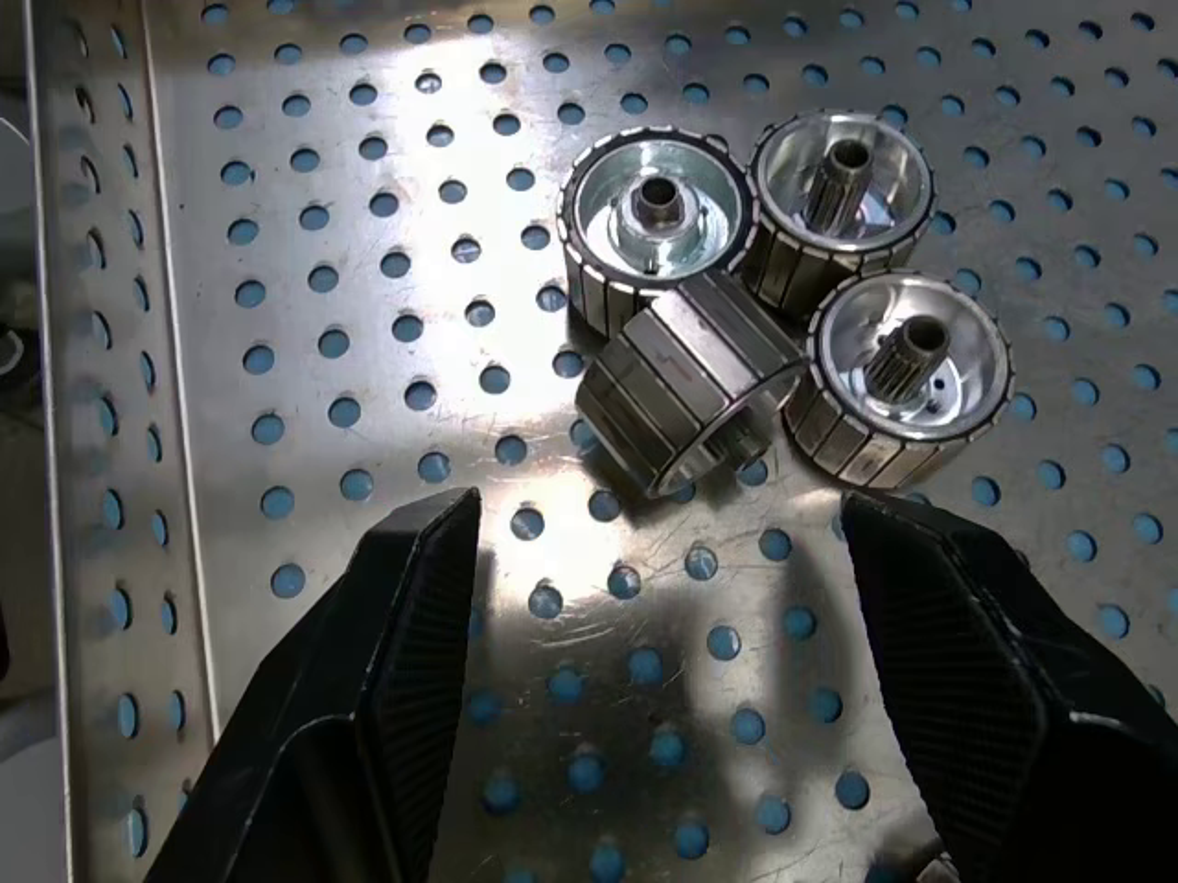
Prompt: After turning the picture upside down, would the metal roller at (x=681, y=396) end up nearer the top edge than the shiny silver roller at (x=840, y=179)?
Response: yes

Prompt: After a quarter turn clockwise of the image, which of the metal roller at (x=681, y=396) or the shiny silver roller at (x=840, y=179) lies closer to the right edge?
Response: the shiny silver roller

